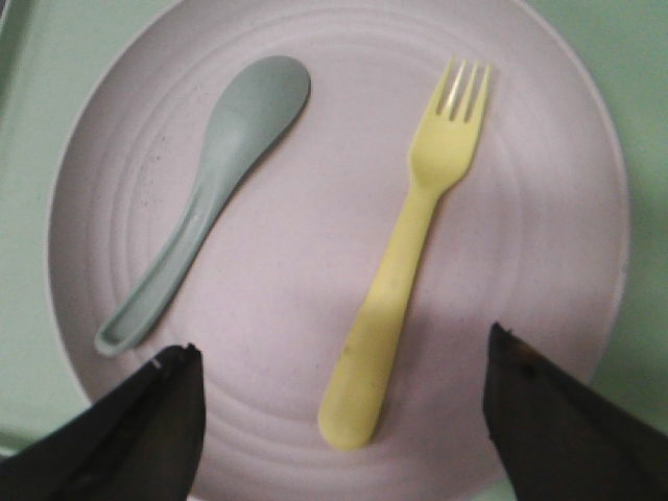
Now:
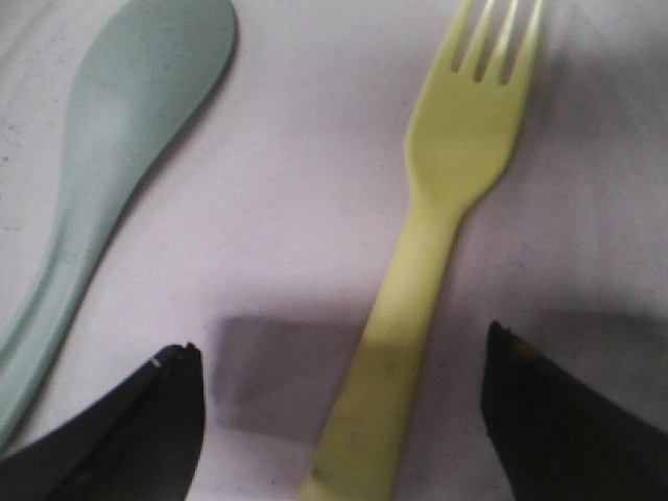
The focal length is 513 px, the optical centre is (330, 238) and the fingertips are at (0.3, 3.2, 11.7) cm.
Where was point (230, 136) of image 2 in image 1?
[301, 148]
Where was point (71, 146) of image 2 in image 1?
[208, 145]
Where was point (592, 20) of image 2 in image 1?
[518, 89]
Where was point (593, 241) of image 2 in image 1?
[517, 230]
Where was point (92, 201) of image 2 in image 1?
[218, 180]
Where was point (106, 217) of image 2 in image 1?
[224, 192]
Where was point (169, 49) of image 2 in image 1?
[272, 93]
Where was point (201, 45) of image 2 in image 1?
[290, 92]
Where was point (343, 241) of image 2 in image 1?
[368, 213]
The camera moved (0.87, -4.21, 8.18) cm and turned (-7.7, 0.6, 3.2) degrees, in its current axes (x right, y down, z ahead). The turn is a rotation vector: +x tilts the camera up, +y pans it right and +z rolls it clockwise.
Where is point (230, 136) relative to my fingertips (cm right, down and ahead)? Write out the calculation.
Match in image 1: (301, 148)
Lens distortion: small
Without the rotation = (301, 148) rotated by (7.7, -0.6, -3.2) degrees = (287, 77)
Shift in y = 77 - 136 = -59 px
Pixels from centre = 77 - 238 = -161 px
Depth = (focal length * move down - pixels from centre * move ahead) / shift = (513 * (-4.21) - (-161) * 8.18) / (-59) = (-2159.73 - (-1316.98)) / (-59) = -842.75 / (-59) = 14.3 cm
Right of the camera = (x - centre x) * depth / focal length = (230 - 330) * 14.3 / 513 = -2.8 cm
Down from the camera = (y - centre y) * depth / focal length = (136 - 238) * 14.3 / 513 = -2.8 cm
Offset = (right, down, depth) - fingertips = (-2.8, -2.8, 14.3) - (0.3, 3.2, 11.7) = (-3.1, -6.0, 2.6) cm
If I closed now, would that point be between the fingertips? no
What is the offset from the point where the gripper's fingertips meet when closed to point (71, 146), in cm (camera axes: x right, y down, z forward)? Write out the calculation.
Match in image 1: (208, 145)
Lens distortion: small
Without the rotation = (208, 145) rotated by (7.7, -0.6, -3.2) degrees = (191, 79)
Shift in x = 191 - 71 = 120 px
Pixels from centre = 191 - 330 = -139 px
Depth = (focal length * move right - pixels from centre * move ahead) / shift = (513 * 0.87 - (-139) * 8.18) / 120 = (446.31 - (-1137.02)) / 120 = 1583.33 / 120 = 13.2 cm
Right of the camera = (x - centre x) * depth / focal length = (71 - 330) * 13.2 / 513 = -6.7 cm
Down from the camera = (y - centre y) * depth / focal length = (146 - 238) * 13.2 / 513 = -2.4 cm
Offset = (right, down, depth) - fingertips = (-6.7, -2.4, 13.2) - (0.3, 3.2, 11.7) = (-7.0, -5.6, 1.5) cm
If I closed now, would that point be between the fingertips? no
